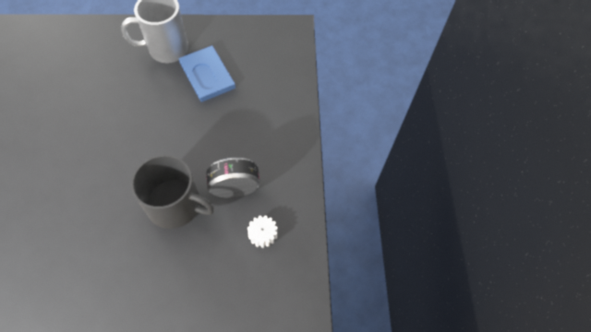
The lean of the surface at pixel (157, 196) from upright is 90°.
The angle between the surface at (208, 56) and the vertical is 90°.
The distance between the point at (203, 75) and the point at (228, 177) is 0.27 m.
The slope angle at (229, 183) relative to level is 89°.
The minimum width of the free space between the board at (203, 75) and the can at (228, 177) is 0.17 m.
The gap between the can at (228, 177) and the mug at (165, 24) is 0.28 m.
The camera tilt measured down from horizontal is 63°.
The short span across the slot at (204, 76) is 0.03 m.
